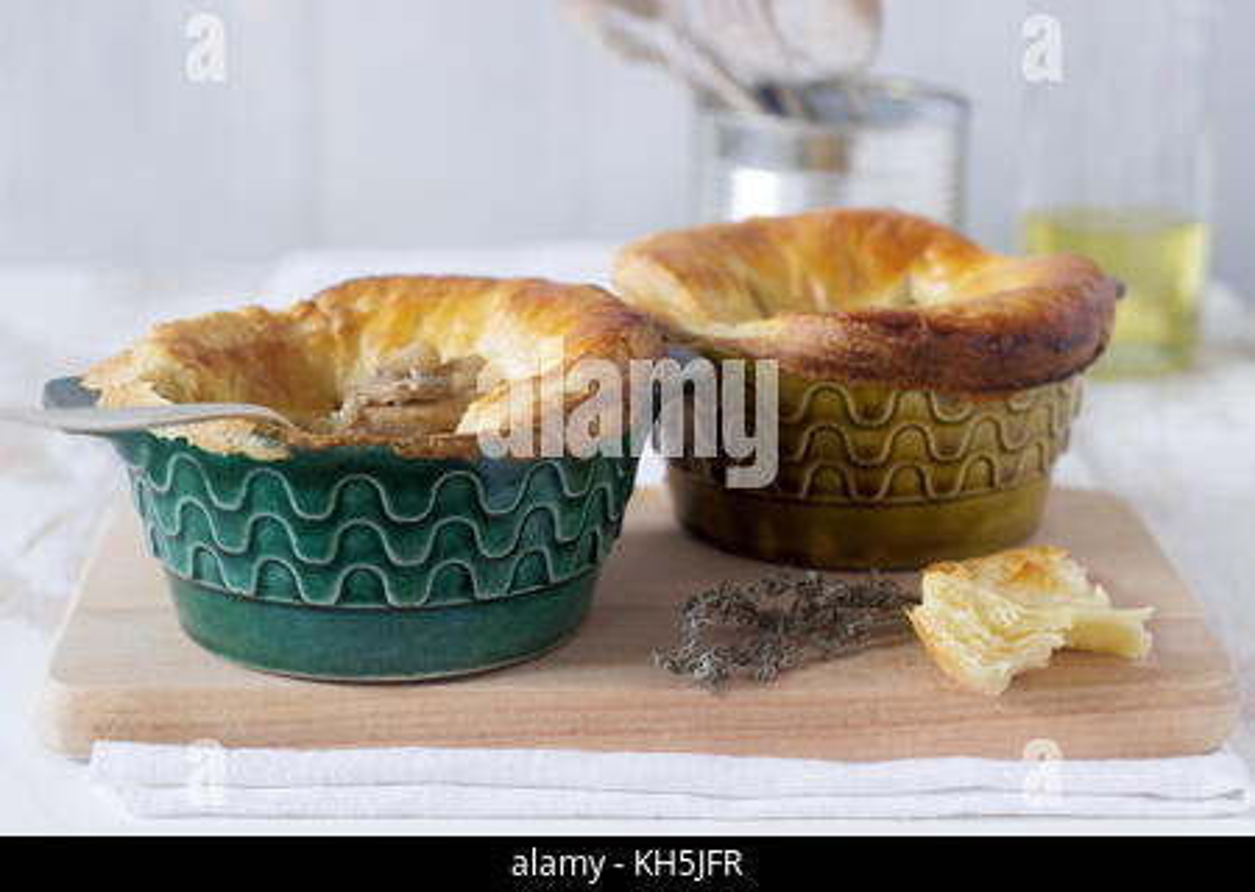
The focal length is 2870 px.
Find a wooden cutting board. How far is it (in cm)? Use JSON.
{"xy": [640, 701], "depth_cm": 62.2}
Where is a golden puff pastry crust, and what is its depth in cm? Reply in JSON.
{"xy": [363, 344], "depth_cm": 68.5}
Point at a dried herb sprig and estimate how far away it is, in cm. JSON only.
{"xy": [785, 625], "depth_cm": 65.1}
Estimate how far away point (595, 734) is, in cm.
62.2
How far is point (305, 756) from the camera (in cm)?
61.3
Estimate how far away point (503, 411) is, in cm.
61.3
